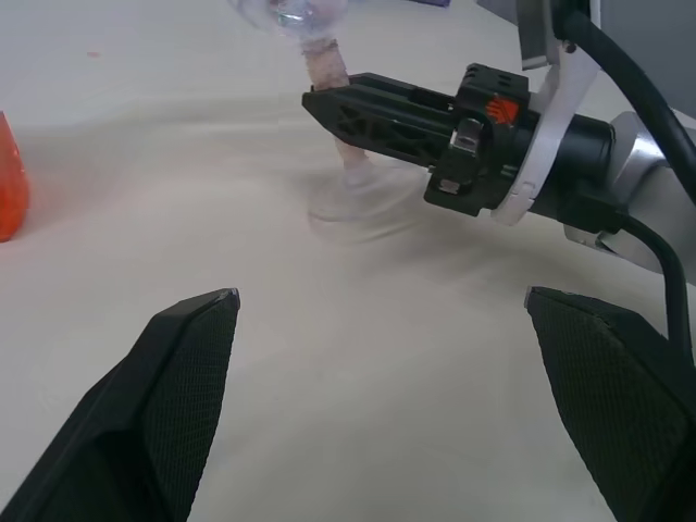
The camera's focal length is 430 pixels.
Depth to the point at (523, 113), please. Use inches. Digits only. 6.9
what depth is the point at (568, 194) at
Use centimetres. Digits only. 18.1
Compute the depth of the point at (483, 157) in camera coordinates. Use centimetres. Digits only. 17.7
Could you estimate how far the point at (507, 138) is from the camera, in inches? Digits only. 6.8
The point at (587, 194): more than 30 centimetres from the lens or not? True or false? False.
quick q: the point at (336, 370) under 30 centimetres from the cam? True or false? True.
